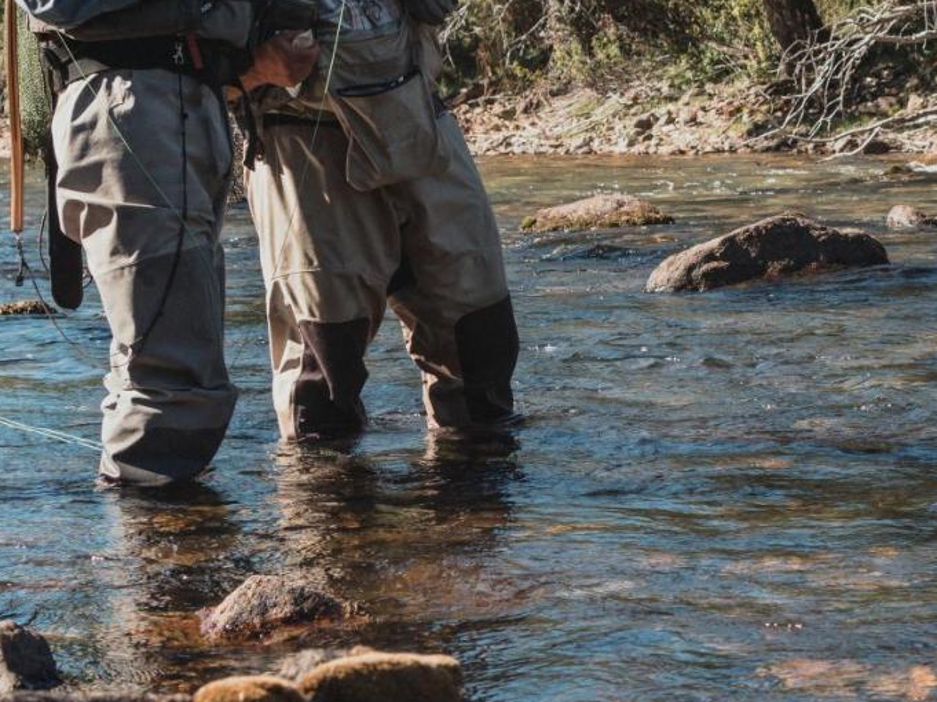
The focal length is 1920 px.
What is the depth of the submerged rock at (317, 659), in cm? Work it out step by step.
Opposite edges: (280, 676), (364, 646)
True size: about 13.8 cm
Size in pixels = sqrt((364 - 280)^2 + (676 - 646)^2) = 89 px
Depth = focal length * true size / size in pixels = 1920 * 13.8 / 89 = 297.7 cm
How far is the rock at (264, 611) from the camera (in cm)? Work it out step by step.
Opposite edges: (200, 633), (344, 603)
True size: about 25.8 cm
Size in pixels = sqrt((344 - 200)^2 + (633 - 603)^2) = 147 px
Depth = focal length * true size / size in pixels = 1920 * 25.8 / 147 = 337.0 cm
